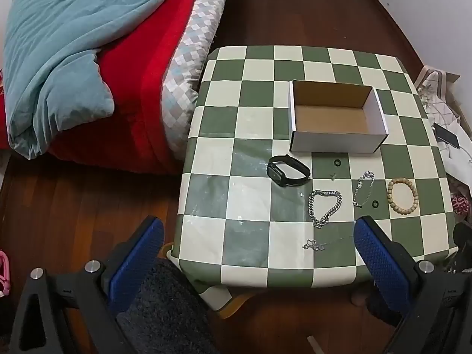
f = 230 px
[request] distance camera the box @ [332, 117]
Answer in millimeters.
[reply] It's about 469 mm away.
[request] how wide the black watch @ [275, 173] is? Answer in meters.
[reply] I'd estimate 0.076 m.
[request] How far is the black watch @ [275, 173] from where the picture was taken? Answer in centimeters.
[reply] Maybe 40.2 cm.
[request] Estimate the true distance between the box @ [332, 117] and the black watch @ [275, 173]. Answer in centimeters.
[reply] 18.0 cm or so.
